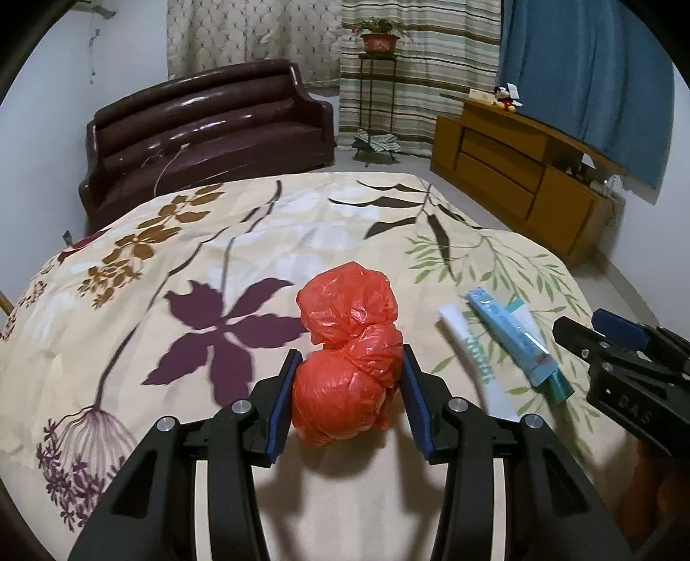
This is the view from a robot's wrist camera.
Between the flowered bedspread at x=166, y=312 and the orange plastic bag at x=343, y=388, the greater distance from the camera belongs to the flowered bedspread.
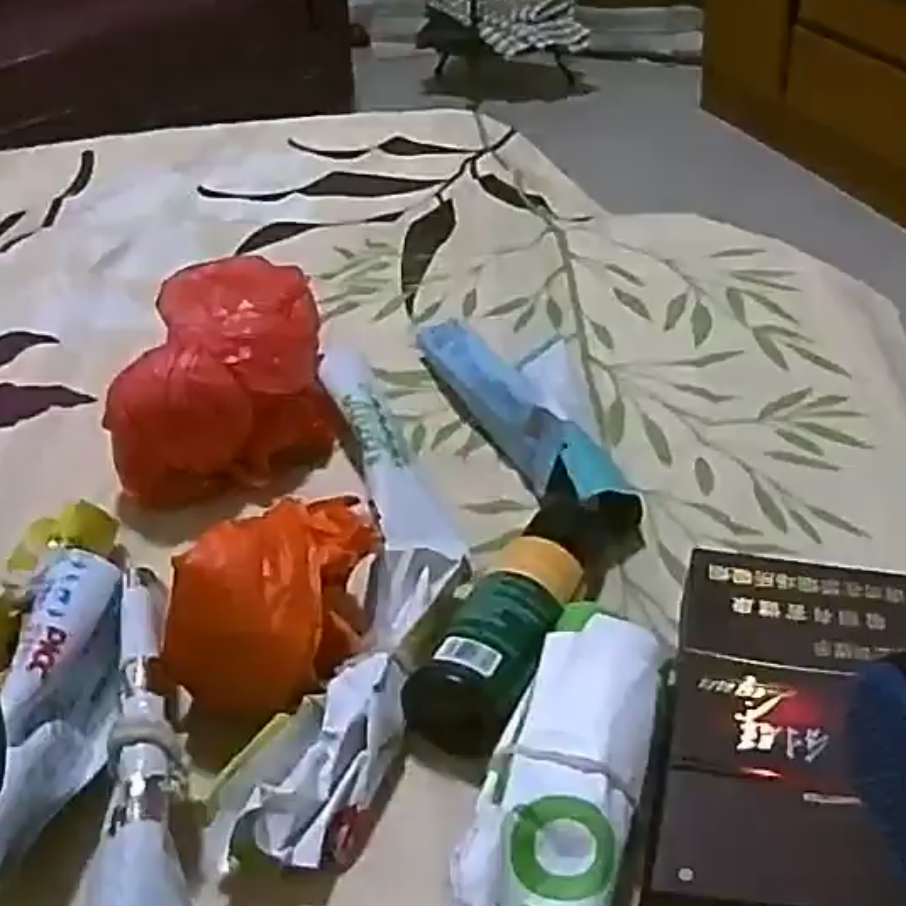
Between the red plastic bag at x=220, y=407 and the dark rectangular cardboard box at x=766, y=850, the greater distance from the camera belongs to the red plastic bag.
